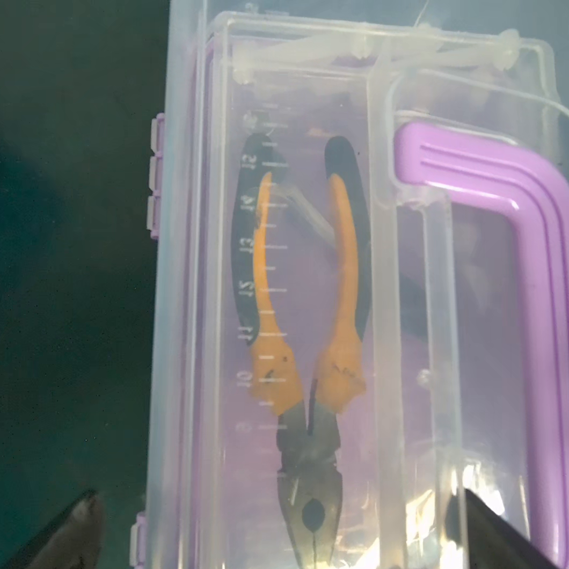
Horizontally, the purple handle at (491, 175) is offset from the gripper to the right.
The fingertips would draw even with the purple handle at (491, 175) after a forward move of 2 in.
For the arm to point straight at the purple handle at (491, 175), its up/down shift in the gripper's own frame is 3 in up.
